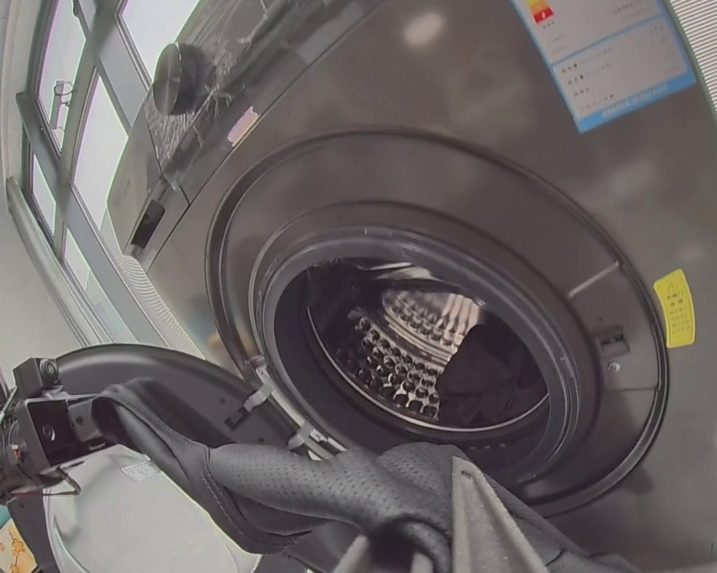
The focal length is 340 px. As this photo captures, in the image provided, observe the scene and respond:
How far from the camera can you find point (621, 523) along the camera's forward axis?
10.30 inches

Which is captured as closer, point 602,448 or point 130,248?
point 602,448

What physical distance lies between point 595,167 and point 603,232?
0.038m

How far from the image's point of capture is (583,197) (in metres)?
0.156

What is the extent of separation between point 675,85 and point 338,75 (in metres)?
0.185

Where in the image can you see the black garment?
(327, 487)

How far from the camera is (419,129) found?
184 millimetres

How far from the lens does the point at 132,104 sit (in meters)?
1.215

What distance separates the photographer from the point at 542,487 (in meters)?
0.296

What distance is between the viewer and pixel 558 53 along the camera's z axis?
12.7 centimetres

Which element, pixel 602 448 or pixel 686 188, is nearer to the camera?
pixel 686 188

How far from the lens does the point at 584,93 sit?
13.0 centimetres

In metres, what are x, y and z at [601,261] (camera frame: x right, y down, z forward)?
(0.141, -0.014, 0.169)

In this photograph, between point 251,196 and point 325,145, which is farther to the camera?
point 251,196

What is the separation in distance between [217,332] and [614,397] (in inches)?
17.08

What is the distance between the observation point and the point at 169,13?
1.052 meters

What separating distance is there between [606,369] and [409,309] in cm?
46.2

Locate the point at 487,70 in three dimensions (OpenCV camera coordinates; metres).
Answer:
(0.062, -0.112, 0.149)
